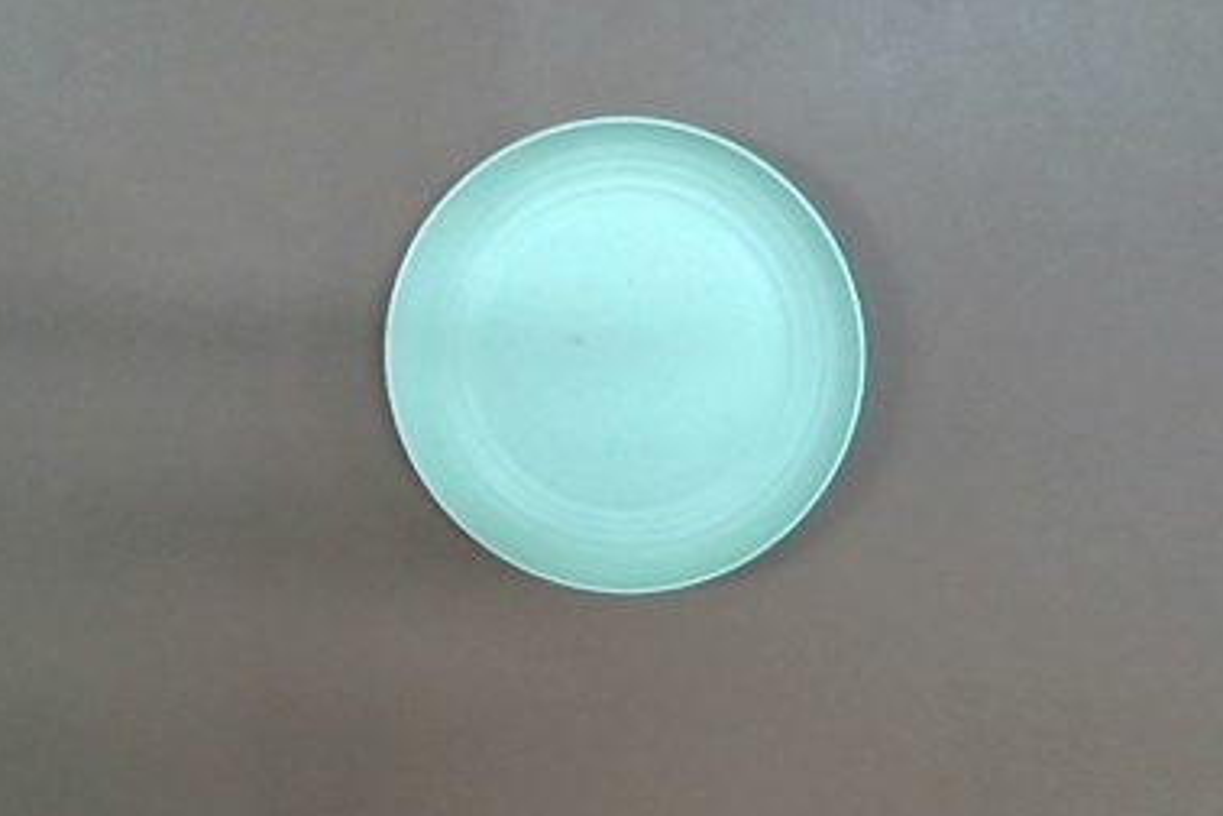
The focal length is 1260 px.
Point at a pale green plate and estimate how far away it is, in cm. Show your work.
Location: (622, 312)
Edges: (386, 354), (862, 354)
Size in pixels = 862 - 386 = 476 px
Physical size ≈ 22.2 cm
Depth = focal length × physical size / size in pixels = 1260 × 22.2 / 476 = 58.8 cm
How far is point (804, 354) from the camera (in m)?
0.59
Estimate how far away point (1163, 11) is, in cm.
55.5
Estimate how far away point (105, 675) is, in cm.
66.0
